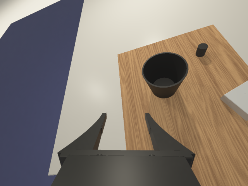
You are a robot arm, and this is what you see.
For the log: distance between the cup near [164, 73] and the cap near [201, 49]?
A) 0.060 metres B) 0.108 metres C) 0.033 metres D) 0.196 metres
B
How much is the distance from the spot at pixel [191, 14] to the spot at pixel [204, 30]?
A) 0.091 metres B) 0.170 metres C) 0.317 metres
A
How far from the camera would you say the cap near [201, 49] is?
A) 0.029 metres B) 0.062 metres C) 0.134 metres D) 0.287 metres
D
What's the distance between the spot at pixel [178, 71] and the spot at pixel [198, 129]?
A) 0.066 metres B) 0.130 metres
B
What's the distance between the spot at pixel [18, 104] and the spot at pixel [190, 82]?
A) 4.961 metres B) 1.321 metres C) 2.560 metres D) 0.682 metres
C
